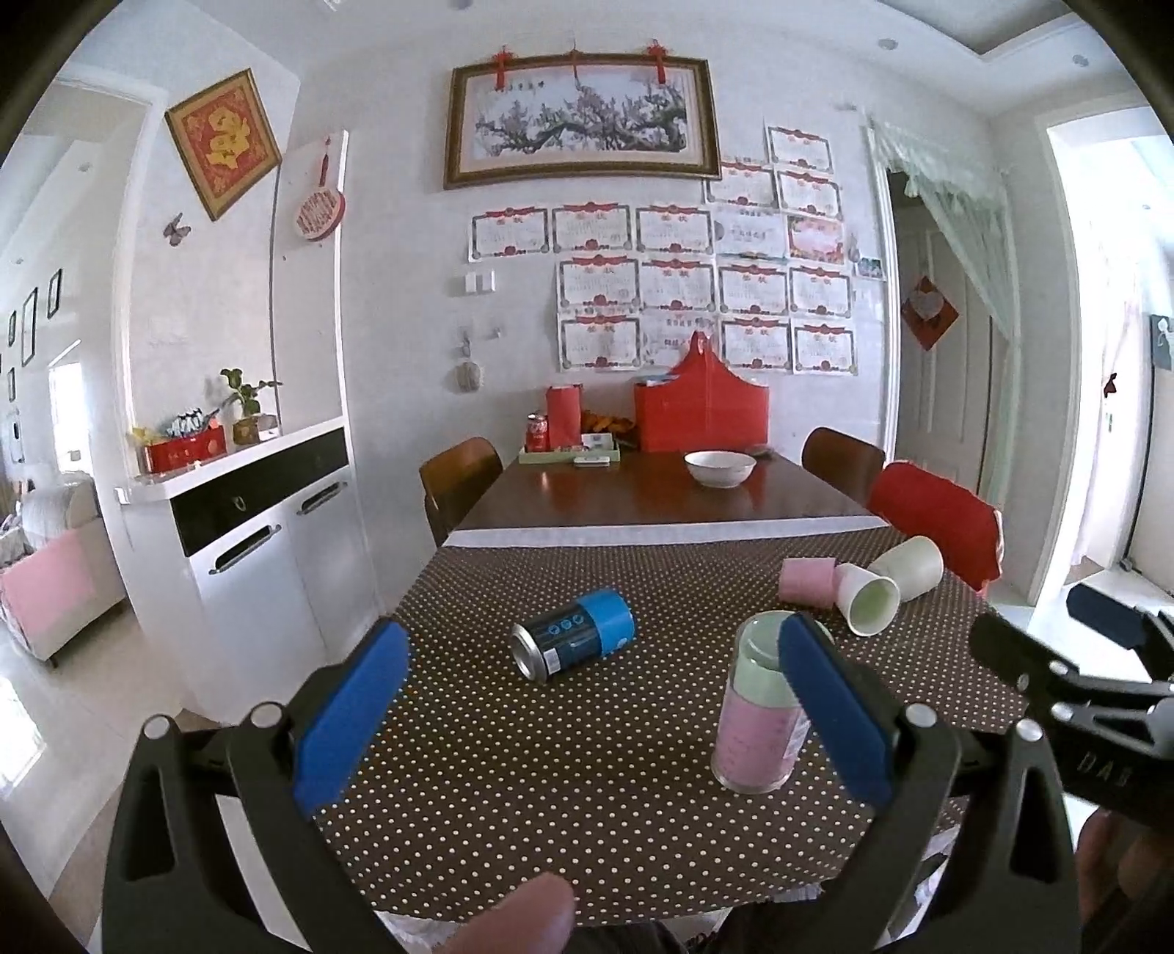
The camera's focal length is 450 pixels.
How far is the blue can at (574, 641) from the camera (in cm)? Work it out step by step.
Actual size ≈ 5.9 cm
Opposite edges: (559, 608), (584, 662)
Size in the image = √((584 - 559)² + (662 - 608)²) = 60 px
Distance = focal length × actual size / size in the image = 450 × 5.9 / 60 = 44.2 cm
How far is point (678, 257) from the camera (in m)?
1.397
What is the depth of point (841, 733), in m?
0.072
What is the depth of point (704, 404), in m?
1.340
